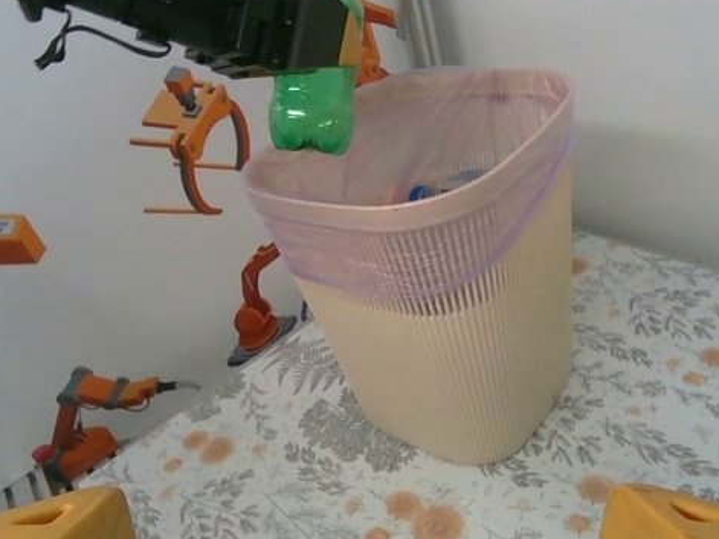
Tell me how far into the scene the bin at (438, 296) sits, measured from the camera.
Roughly 44.4 centimeters from the viewpoint.

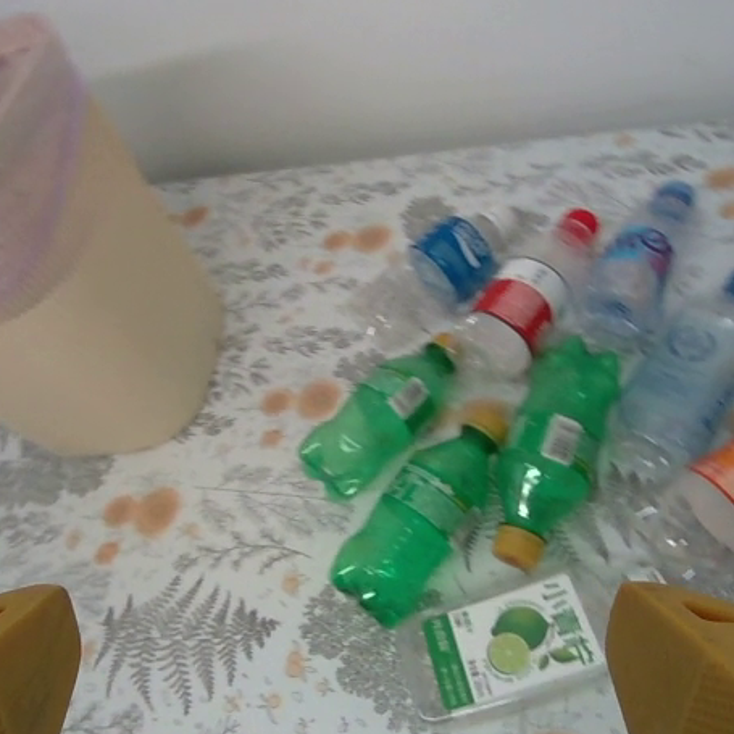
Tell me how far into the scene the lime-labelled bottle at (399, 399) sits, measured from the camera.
Roughly 46.4 centimeters from the viewpoint.

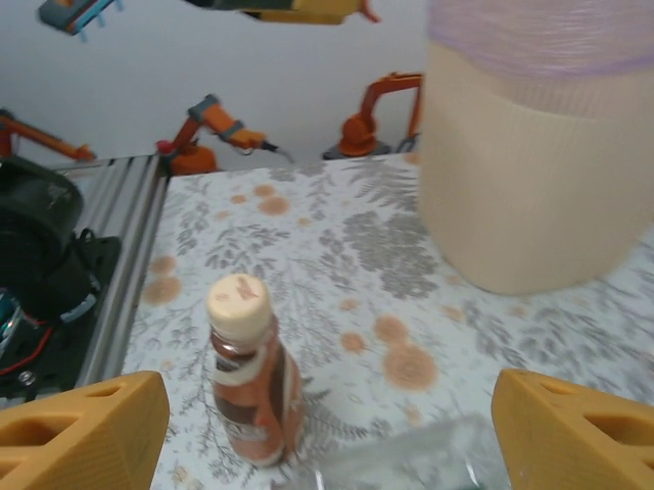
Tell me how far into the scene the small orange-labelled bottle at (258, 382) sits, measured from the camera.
Roughly 22.8 centimeters from the viewpoint.

